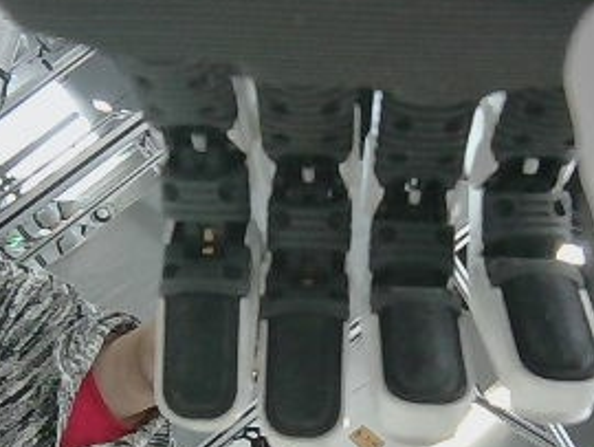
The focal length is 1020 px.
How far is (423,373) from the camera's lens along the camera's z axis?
186 mm

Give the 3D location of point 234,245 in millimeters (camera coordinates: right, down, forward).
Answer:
(-12, 4, 193)

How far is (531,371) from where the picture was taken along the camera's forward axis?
0.607 feet

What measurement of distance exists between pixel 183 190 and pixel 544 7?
107mm

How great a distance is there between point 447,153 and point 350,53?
0.09m

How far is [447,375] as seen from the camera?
18.6 centimetres

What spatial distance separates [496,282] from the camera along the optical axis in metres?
0.19

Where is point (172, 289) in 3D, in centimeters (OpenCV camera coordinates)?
(-2.4, 1.3, 19.7)

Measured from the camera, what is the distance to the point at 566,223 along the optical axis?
7.60 inches

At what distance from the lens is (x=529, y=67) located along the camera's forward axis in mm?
97

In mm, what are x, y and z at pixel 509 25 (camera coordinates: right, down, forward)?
(19, -17, 91)

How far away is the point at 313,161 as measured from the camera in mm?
191

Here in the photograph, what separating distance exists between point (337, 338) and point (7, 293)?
3.878 feet

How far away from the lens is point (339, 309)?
19.6 centimetres

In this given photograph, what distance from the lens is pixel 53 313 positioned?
4.396 feet

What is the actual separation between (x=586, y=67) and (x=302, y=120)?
93 millimetres
